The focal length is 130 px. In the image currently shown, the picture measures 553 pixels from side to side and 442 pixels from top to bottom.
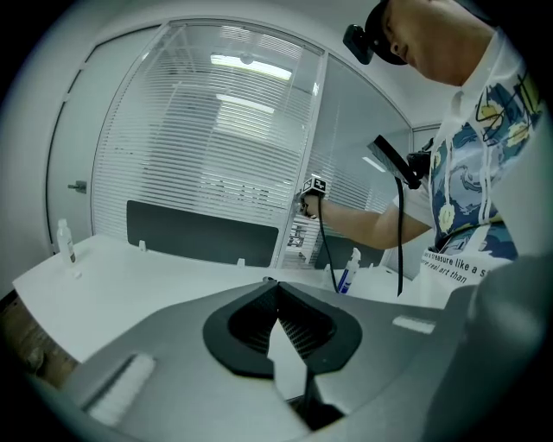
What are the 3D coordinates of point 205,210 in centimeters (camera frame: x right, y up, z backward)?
(-33.9, 4.0, -57.6)

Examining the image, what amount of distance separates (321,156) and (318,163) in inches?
1.99

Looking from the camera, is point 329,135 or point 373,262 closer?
point 329,135

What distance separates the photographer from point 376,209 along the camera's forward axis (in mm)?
909

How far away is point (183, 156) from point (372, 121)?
132.7 cm

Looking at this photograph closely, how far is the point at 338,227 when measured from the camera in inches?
16.11

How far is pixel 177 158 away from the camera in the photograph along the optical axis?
494 mm

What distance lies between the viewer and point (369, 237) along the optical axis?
333 mm

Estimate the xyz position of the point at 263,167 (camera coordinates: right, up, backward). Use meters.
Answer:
(-0.066, 0.254, -0.623)

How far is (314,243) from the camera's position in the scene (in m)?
0.790

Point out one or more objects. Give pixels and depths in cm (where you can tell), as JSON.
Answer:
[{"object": "spray bottle", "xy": [347, 272], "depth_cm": 58.3}, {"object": "small bottle", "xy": [65, 243]}]

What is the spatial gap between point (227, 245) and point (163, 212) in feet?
1.137

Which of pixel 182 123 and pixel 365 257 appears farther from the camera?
pixel 365 257

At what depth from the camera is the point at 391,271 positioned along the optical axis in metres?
0.997

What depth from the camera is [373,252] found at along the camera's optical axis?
96.4 centimetres

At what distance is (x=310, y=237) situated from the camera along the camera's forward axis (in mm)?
775

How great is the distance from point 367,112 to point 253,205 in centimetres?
113.7
